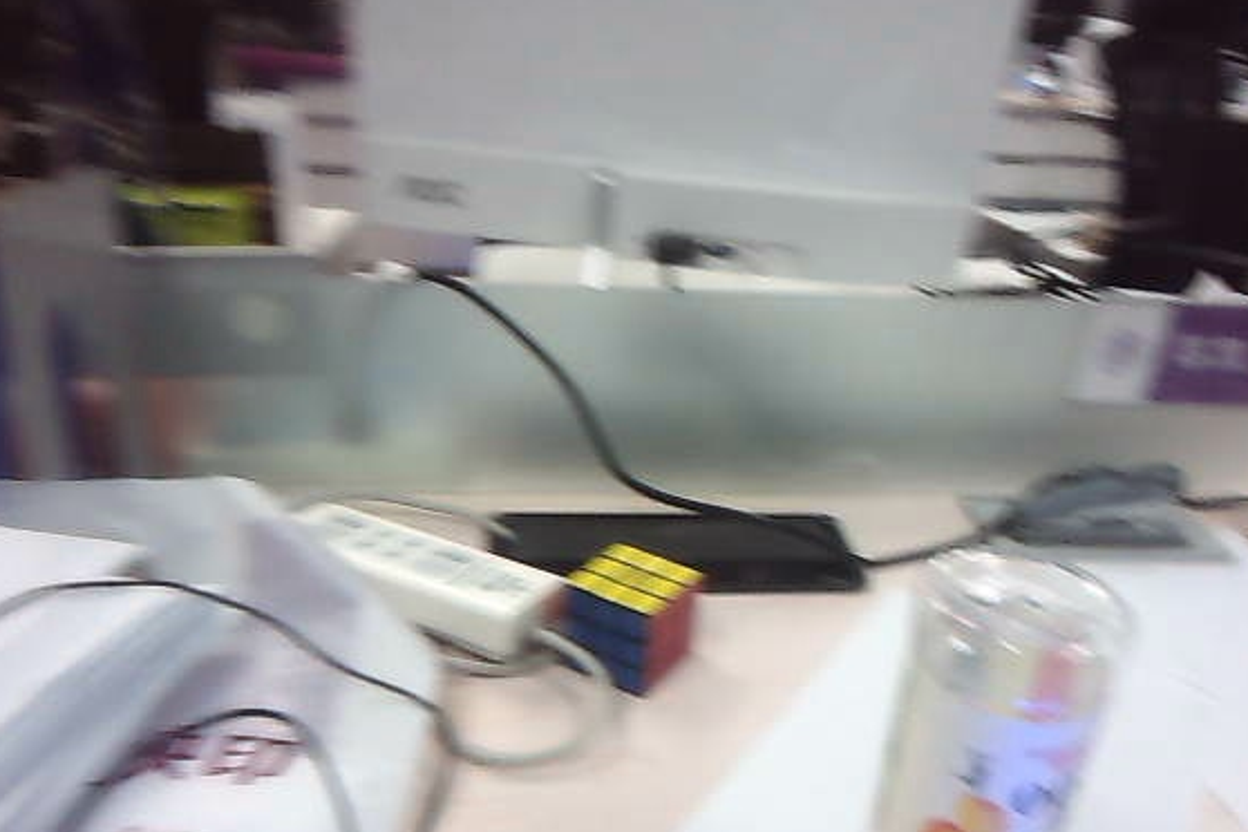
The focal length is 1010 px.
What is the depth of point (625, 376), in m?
0.752
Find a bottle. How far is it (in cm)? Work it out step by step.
Location: (985, 772)
Edge pixels: (877, 783), (1066, 818)
Apparent size = √((1066 - 877)² + (818 - 783)²) = 192 px
Real size ≈ 6.1 cm
Depth = focal length × real size / apparent size = 1010 × 6.1 / 192 = 32.1 cm
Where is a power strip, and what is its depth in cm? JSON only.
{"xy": [432, 575], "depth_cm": 59.0}
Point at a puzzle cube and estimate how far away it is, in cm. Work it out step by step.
Location: (634, 613)
Edge pixels: (588, 560), (683, 655)
Apparent size = √((683 - 588)² + (655 - 560)²) = 134 px
Real size ≈ 7.8 cm
Depth = focal length × real size / apparent size = 1010 × 7.8 / 134 = 58.8 cm
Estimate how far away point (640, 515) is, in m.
0.745
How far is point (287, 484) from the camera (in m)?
0.762
